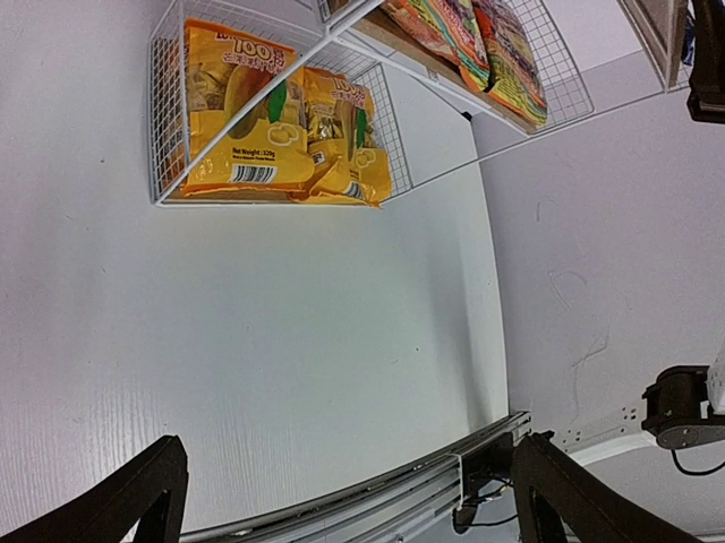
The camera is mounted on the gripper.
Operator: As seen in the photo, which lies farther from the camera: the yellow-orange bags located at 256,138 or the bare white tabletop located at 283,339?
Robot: The bare white tabletop is the more distant one.
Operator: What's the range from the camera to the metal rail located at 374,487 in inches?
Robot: About 16.9 in from the camera.
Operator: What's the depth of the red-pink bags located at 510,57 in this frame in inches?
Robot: Close to 9.9 in.
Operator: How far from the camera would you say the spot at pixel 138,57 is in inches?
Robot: Approximately 12.6 in.
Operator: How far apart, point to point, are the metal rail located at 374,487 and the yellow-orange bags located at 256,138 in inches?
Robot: My estimate is 16.5 in.
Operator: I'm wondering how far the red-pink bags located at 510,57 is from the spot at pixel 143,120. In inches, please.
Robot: Roughly 13.1 in in a straight line.
